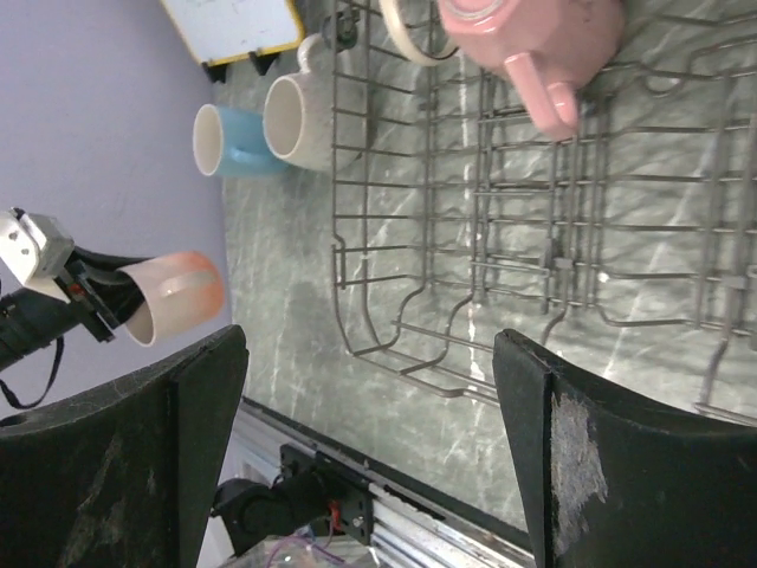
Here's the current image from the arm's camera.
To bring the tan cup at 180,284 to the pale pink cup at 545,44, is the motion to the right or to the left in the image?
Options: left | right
right
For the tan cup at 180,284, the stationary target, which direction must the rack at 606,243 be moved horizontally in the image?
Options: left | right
left
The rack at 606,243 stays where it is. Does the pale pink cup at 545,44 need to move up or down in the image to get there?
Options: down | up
down
